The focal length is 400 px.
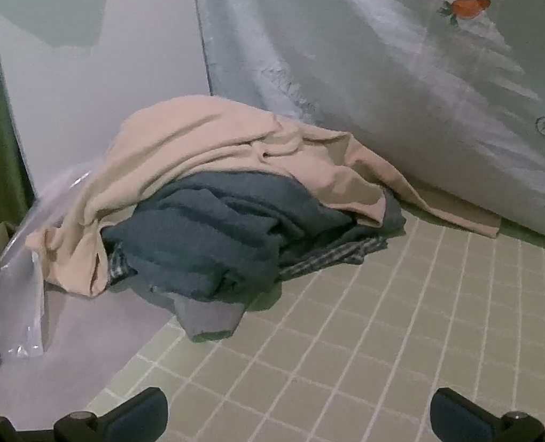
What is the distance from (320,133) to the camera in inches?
22.23

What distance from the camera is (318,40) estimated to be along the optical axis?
1.878ft

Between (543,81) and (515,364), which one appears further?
(543,81)

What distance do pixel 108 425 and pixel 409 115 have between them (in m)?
0.542

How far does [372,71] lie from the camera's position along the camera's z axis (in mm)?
537

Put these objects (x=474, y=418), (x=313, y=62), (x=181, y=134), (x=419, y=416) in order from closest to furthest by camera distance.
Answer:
(x=474, y=418) → (x=419, y=416) → (x=181, y=134) → (x=313, y=62)

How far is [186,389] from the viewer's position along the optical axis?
0.303 meters

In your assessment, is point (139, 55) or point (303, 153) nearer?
point (303, 153)

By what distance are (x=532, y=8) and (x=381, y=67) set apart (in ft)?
0.761

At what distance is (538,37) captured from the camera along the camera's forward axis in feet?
1.226

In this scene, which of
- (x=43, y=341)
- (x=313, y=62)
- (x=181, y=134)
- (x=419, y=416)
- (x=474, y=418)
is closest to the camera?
(x=474, y=418)

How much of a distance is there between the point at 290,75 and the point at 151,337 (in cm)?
47.9

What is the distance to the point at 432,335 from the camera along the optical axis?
0.344 m

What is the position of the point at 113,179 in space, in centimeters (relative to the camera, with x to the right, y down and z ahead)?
(-18.9, -5.5, 44.8)

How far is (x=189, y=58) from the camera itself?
71.5cm

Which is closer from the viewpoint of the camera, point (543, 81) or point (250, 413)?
point (250, 413)

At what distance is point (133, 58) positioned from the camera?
61.5 centimetres

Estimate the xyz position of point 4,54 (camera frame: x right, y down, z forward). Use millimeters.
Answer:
(-375, -255, 432)

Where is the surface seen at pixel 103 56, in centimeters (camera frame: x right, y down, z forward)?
(-27.1, -27.6, 56.8)

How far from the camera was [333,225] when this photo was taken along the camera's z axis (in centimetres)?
47.1

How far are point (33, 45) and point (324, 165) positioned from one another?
459 millimetres

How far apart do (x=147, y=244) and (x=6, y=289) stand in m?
0.191

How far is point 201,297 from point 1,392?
23.8 centimetres
